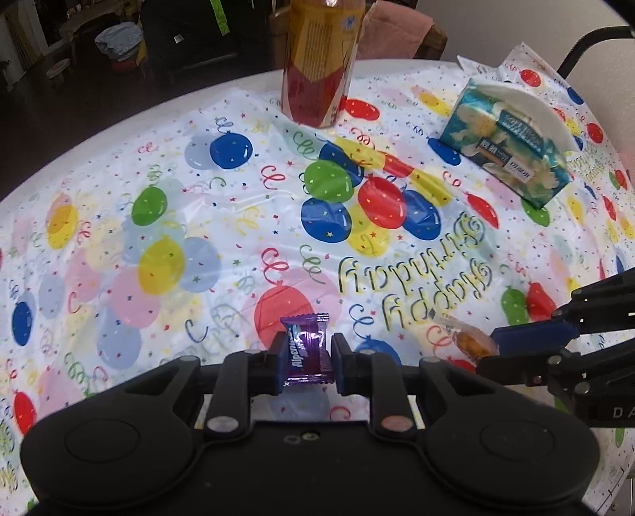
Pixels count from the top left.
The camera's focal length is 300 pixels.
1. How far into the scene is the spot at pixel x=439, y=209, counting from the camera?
Around 10.1 in.
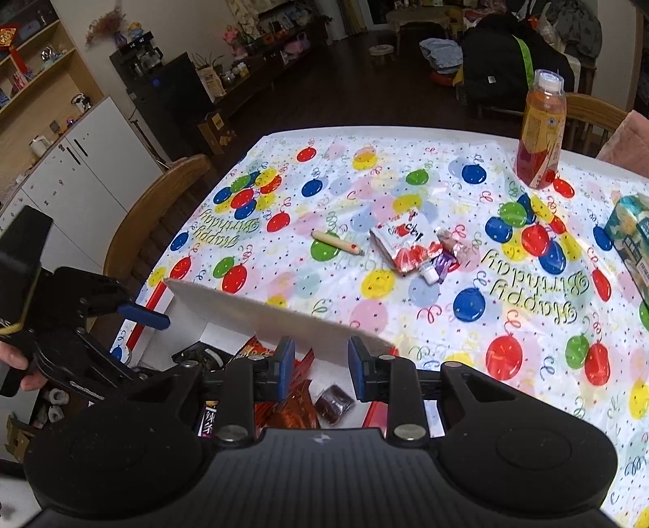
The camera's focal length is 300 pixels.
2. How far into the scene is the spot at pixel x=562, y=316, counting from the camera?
Around 10.7 in.
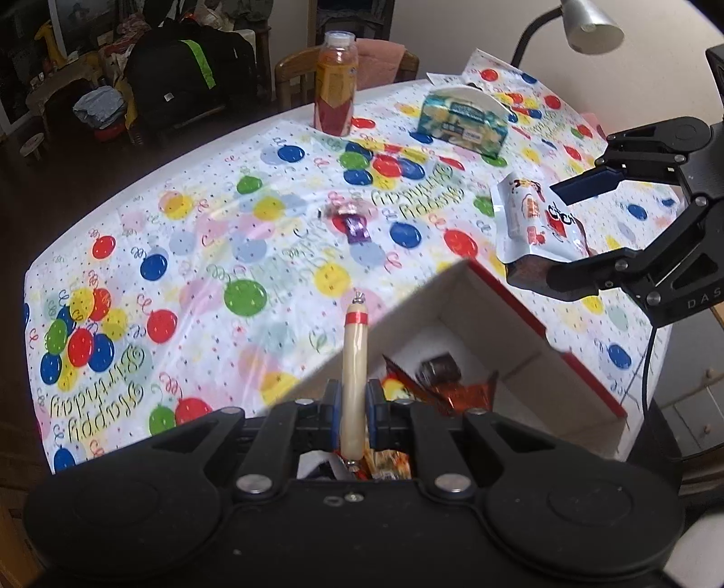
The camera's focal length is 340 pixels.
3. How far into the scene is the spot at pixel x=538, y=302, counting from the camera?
Around 15.4 in.
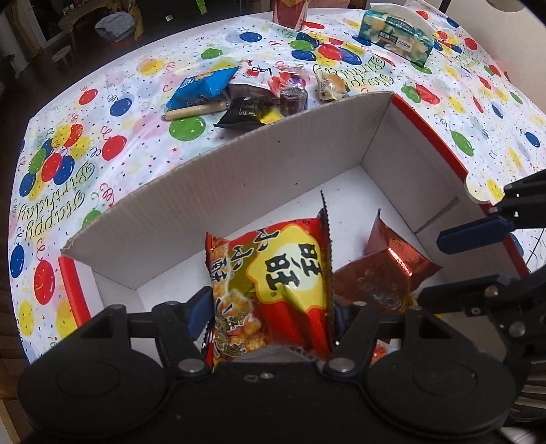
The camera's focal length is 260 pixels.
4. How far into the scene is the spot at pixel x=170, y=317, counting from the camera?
Around 3.6 in.
